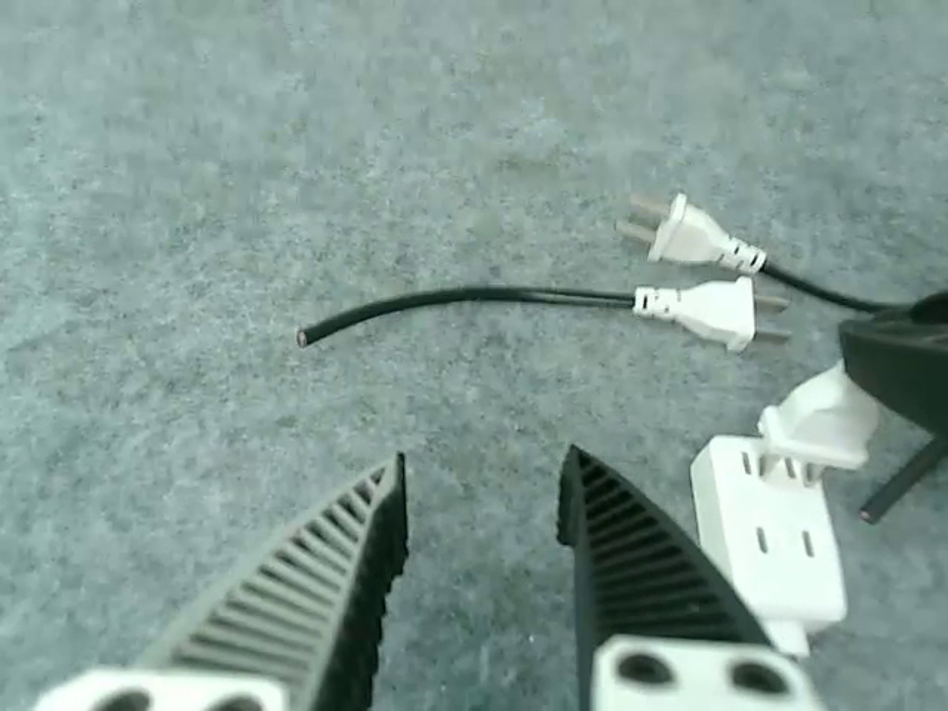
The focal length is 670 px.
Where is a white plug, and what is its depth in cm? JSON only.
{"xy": [716, 310], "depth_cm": 22.5}
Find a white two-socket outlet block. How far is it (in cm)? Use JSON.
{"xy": [765, 526], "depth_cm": 17.4}
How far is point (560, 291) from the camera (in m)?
0.236
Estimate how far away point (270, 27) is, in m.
0.324
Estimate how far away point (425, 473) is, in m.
0.197
